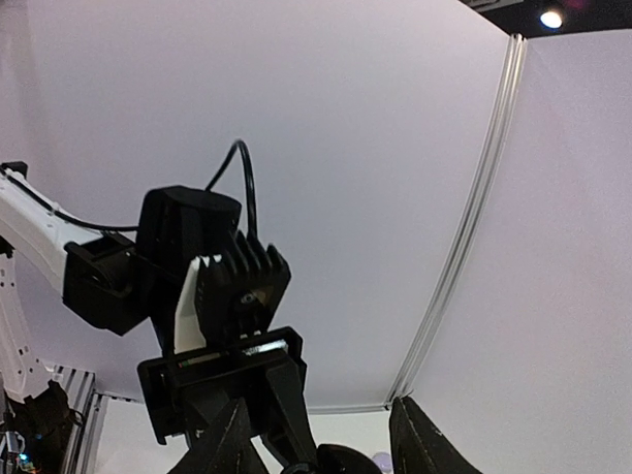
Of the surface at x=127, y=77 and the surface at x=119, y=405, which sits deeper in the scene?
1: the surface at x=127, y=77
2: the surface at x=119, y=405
2
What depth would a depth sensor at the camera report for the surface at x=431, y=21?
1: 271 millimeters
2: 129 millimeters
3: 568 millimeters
3
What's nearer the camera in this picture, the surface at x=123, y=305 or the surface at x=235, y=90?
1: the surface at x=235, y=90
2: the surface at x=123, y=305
2
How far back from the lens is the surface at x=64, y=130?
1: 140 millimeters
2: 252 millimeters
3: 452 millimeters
3
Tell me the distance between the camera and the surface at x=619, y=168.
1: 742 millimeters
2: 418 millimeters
2
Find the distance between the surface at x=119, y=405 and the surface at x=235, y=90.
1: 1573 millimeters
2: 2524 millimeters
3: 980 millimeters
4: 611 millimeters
4
